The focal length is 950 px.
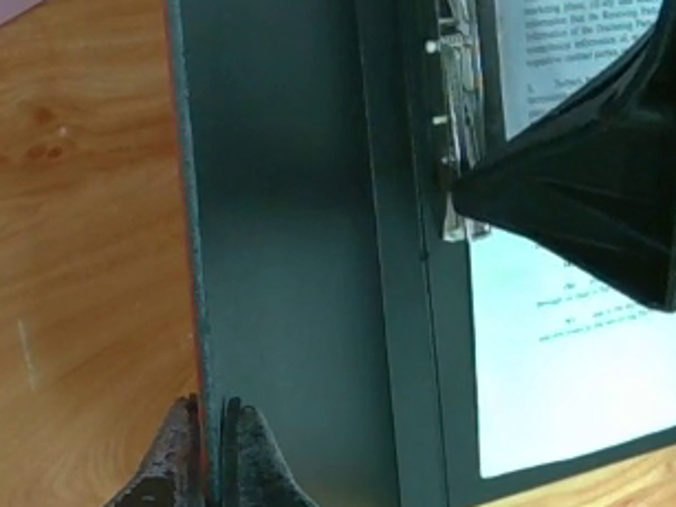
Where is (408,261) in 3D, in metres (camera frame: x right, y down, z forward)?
(0.023, 0.003, 0.338)

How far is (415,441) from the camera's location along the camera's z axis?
0.348 m

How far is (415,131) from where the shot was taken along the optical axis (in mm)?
332

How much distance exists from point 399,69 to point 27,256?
0.138 metres

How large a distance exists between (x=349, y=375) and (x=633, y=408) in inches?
5.07

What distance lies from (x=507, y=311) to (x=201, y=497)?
26.6cm

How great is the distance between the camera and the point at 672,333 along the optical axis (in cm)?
39.4

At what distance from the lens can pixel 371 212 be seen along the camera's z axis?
1.084ft

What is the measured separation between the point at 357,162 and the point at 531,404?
4.66 inches

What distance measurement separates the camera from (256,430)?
0.128 metres

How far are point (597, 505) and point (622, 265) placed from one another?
5.59 inches

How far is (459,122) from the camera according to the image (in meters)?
0.336

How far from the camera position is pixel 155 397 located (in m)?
0.303

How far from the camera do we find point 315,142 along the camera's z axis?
0.315m

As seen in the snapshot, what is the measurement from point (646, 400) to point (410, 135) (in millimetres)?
152

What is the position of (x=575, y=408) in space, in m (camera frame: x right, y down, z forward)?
(0.091, 0.061, 0.378)

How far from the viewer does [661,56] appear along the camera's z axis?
0.237 meters

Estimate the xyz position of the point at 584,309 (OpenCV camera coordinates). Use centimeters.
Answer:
(9.2, 2.2, 37.3)
